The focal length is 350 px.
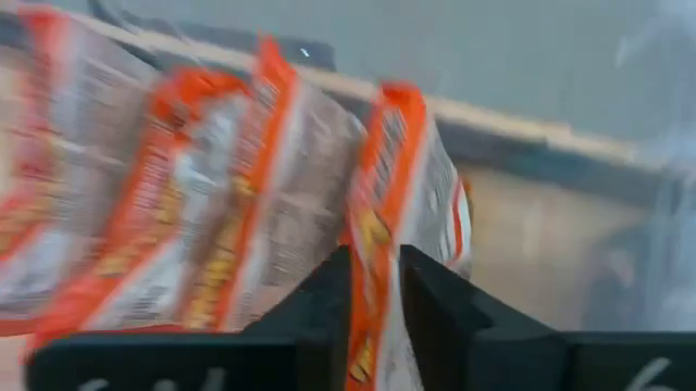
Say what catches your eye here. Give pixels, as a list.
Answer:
- red packet [405,206]

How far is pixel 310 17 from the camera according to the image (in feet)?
0.915

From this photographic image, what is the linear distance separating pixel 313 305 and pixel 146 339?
0.036 metres

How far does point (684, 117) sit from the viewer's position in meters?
0.239

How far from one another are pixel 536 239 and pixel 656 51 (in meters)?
0.166

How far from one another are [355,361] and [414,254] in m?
0.043

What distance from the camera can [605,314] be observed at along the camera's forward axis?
8.50 inches

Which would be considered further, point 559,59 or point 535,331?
point 559,59

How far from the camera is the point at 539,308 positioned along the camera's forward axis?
0.720 feet

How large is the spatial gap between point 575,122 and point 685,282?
120mm

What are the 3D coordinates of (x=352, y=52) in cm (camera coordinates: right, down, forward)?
(0.5, -11.1, 26.9)

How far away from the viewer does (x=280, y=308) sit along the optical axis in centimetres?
6.6

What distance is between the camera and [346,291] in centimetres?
7.8

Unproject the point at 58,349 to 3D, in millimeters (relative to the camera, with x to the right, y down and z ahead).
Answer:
(-28, 15, 34)

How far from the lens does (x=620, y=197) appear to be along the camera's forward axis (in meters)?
0.231

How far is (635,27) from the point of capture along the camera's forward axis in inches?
10.06

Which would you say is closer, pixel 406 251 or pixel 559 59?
pixel 406 251

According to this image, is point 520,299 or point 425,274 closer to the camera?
point 425,274
